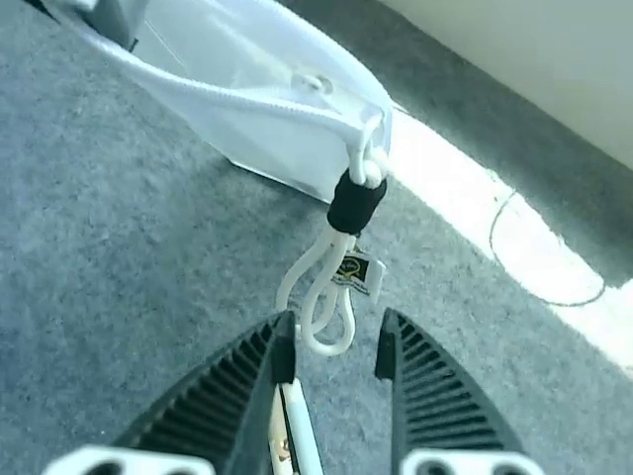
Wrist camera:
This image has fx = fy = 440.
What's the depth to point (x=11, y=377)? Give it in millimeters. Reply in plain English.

Roughly 253 millimeters from the viewpoint.

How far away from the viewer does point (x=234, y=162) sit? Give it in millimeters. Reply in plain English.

Looks like 344 millimeters.

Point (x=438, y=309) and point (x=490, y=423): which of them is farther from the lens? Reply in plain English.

It's point (x=438, y=309).

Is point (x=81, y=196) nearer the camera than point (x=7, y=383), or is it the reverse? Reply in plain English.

Point (x=7, y=383), it seems.

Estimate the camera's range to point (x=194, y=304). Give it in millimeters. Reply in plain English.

Roughly 289 millimeters from the viewpoint.

